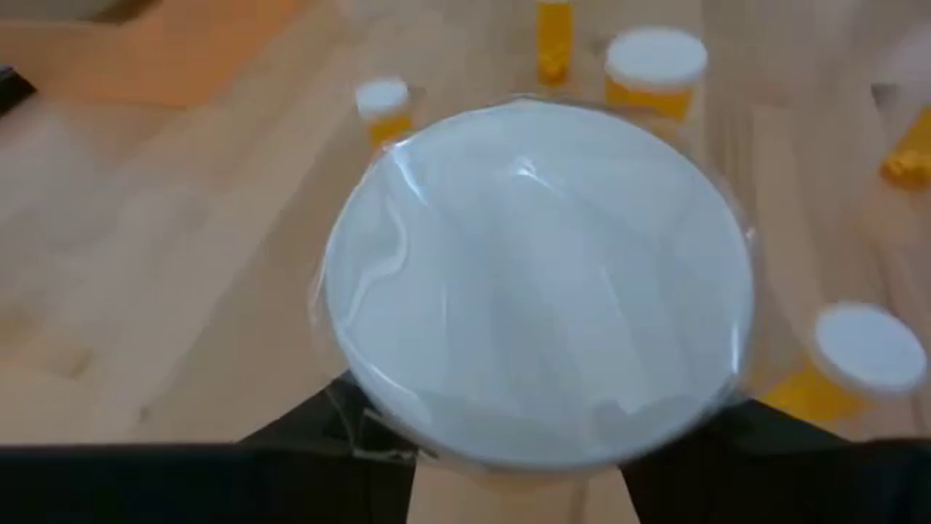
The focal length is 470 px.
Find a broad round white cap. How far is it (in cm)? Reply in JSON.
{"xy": [383, 95], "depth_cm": 22.9}
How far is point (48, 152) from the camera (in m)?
0.343
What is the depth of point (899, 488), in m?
0.038
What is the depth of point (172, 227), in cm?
28.0
